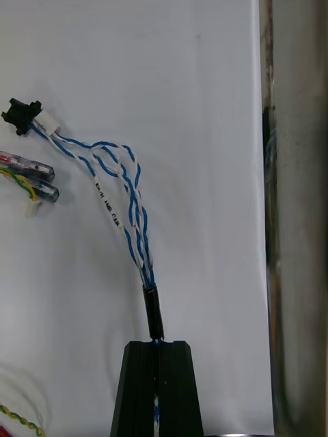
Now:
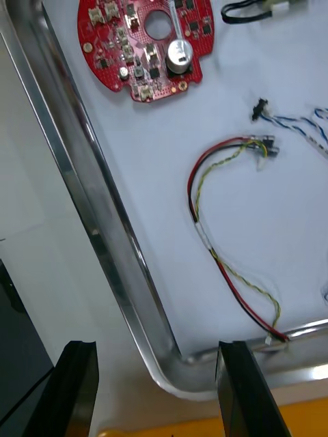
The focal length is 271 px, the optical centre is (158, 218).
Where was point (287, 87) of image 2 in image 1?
[81, 91]
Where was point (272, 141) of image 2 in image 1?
[46, 175]
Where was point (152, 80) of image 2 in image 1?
out of view
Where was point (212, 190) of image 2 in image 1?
out of view
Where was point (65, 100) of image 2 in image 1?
out of view
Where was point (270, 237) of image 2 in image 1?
[36, 324]
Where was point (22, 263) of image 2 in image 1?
out of view
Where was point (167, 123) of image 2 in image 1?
out of view
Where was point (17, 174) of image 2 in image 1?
out of view
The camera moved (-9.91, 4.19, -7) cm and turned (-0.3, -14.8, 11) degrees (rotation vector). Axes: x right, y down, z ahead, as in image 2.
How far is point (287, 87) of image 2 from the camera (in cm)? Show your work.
Same point in image 1: (81, 91)
Lens distortion: small
Corrected for the turn = (81, 91) rotated by (0.3, 14.8, -11) degrees = (131, 105)
Disparity in x = 131 − 287 = -156 px
Pixels from centre = 131 − 158 = -27 px
Depth = (focal length × move right − pixels from centre × move ahead) / disparity = (271 × (-9.91) − (-27) × (-7)) / (-156) = (-2685.61 − 189) / (-156) = -2874.61 / (-156) = 18.4 cm
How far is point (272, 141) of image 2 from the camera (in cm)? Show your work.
Same point in image 1: (46, 175)
Lens distortion: small
Corrected for the turn = (46, 175) rotated by (0.3, 14.8, -11) degrees = (115, 191)
Disparity in x = 115 − 272 = -157 px
Pixels from centre = 115 − 158 = -43 px
Depth = (focal length × move right − pixels from centre × move ahead) / disparity = (271 × (-9.91) − (-43) × (-7)) / (-157) = (-2685.61 − 301) / (-157) = -2986.61 / (-157) = 19.0 cm
